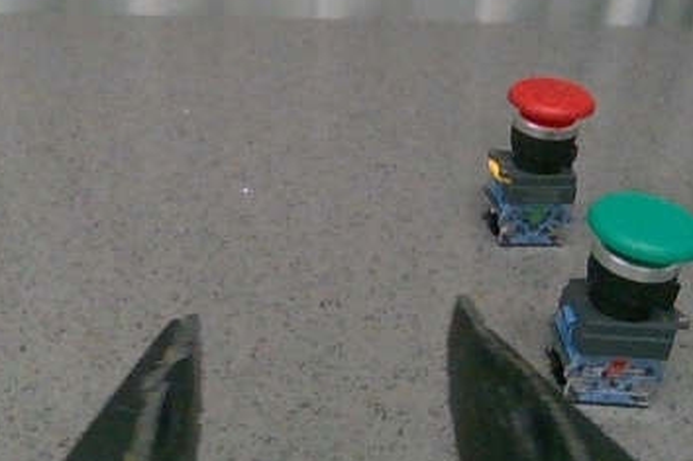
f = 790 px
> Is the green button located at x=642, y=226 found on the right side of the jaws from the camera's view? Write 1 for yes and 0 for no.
1
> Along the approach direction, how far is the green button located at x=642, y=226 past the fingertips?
The forward distance from the fingertips along the gripper's pointing direction to the green button located at x=642, y=226 is 14.2 cm.
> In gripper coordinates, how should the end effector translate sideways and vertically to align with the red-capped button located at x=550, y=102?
The sideways and vertical offset from the gripper's axis to the red-capped button located at x=550, y=102 is 13.1 cm to the right and 8.0 cm down.
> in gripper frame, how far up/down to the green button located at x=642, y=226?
The TCP, moving up or down in the tool frame to center on the green button located at x=642, y=226, needs to go 8.0 cm down.
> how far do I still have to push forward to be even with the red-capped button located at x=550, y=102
Only counting the approach direction, the red-capped button located at x=550, y=102 is forward of the fingertip plane by 24.0 cm.
